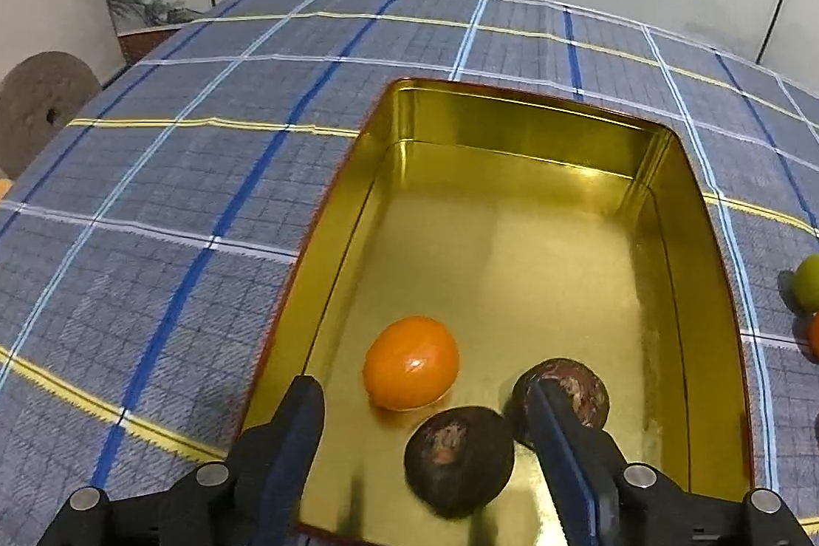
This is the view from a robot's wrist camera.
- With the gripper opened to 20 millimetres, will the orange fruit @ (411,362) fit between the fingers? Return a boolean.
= False
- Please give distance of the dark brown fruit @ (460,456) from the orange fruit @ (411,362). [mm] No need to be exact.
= 39
